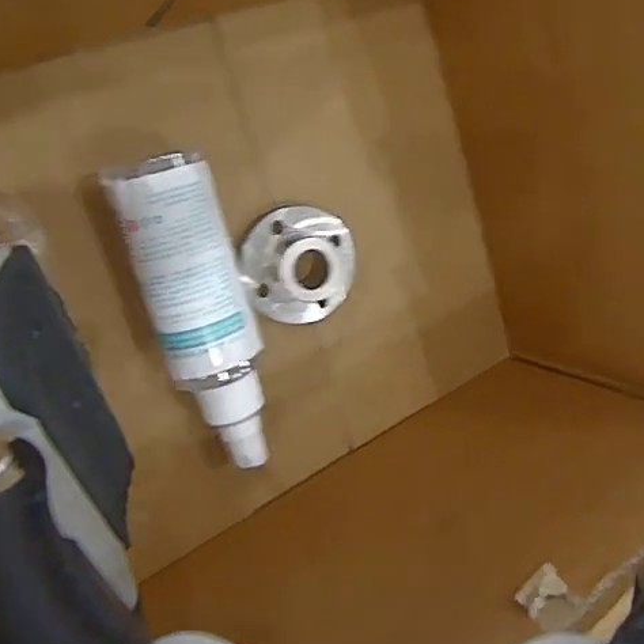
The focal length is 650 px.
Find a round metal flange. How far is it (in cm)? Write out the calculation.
Location: (300, 266)
Opposite edges: (297, 205), (297, 325)
Size in pixels = 325 − 205 = 120 px
Physical size ≈ 5.7 cm
Depth = focal length × physical size / size in pixels = 650 × 5.7 / 120 = 30.9 cm
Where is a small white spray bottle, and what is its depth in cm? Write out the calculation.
Location: (188, 283)
Opposite edges: (154, 329), (248, 298)
Size in pixels = √((248 − 154)² + (329 − 298)²) = 99 px
Physical size ≈ 3.9 cm
Depth = focal length × physical size / size in pixels = 650 × 3.9 / 99 = 25.6 cm
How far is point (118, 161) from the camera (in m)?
0.272
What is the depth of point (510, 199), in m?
0.343
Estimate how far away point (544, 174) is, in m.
0.319
